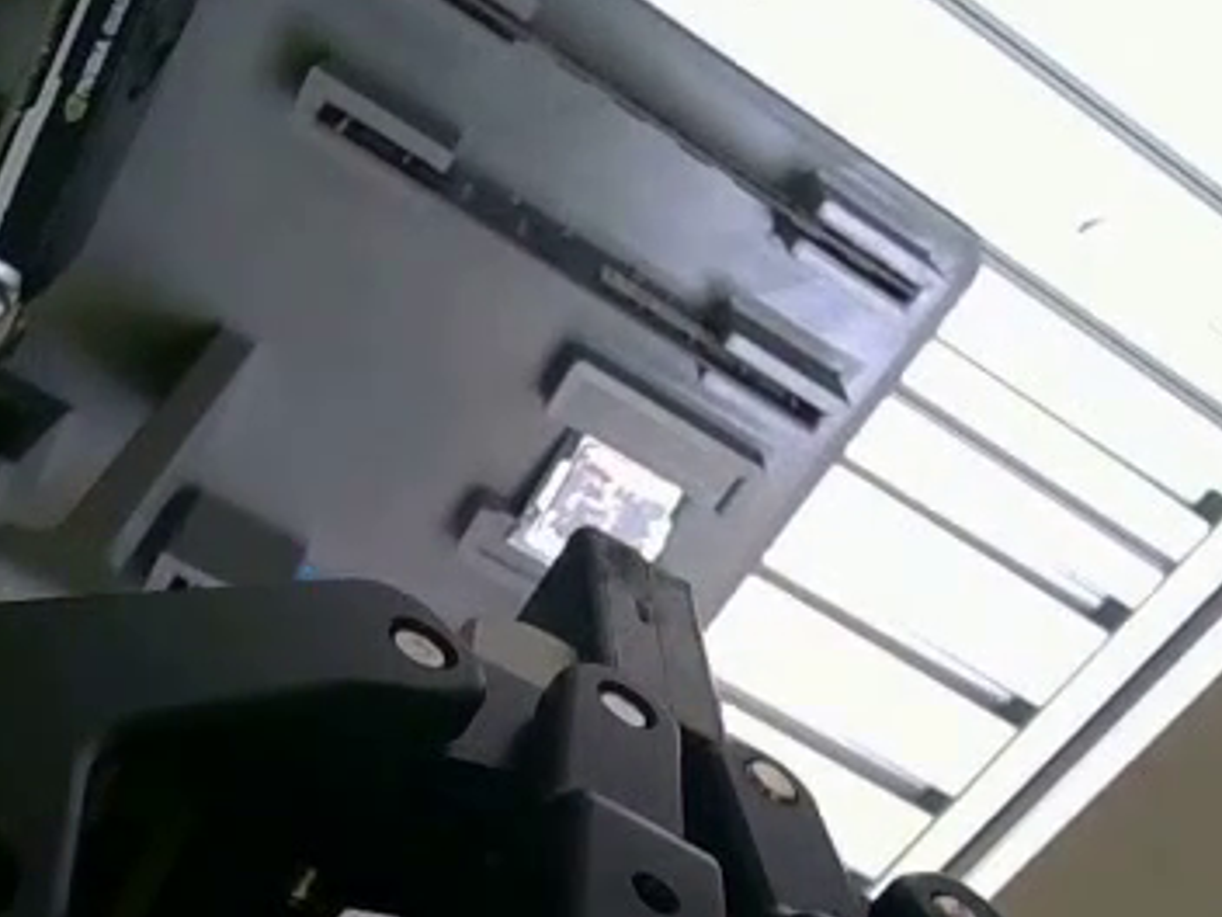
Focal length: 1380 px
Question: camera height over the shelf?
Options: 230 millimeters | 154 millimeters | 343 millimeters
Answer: 343 millimeters

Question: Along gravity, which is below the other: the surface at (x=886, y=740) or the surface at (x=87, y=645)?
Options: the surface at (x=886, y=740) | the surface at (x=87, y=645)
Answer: the surface at (x=886, y=740)

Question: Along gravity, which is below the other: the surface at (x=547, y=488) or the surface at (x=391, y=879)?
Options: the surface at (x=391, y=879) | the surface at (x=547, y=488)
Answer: the surface at (x=547, y=488)

